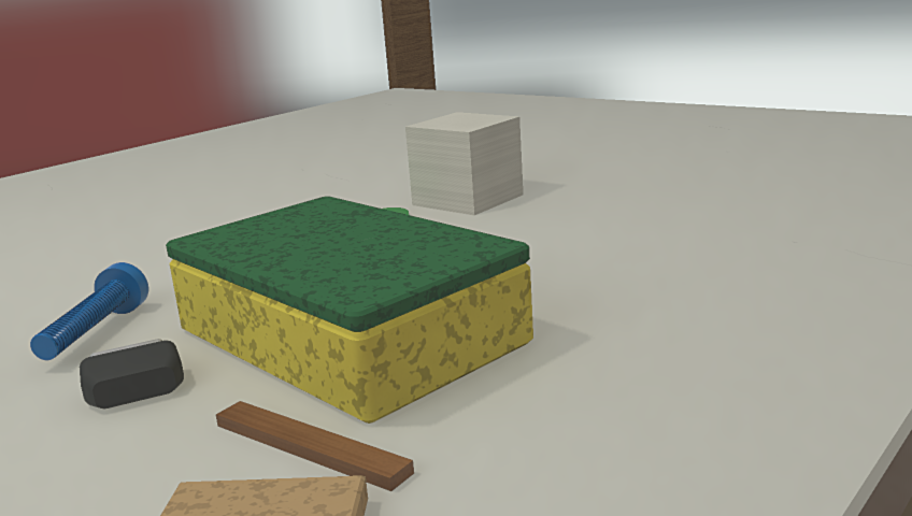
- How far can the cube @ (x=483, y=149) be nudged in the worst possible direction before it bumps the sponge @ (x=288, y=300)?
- 0.094 m.
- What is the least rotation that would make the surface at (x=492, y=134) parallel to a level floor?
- 90 degrees.
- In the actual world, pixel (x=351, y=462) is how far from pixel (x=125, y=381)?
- 0.086 m.
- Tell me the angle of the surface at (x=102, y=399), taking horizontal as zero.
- 90 degrees.
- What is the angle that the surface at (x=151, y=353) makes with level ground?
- 1 degree.
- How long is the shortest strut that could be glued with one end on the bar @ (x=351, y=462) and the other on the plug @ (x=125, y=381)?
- 0.027 m.
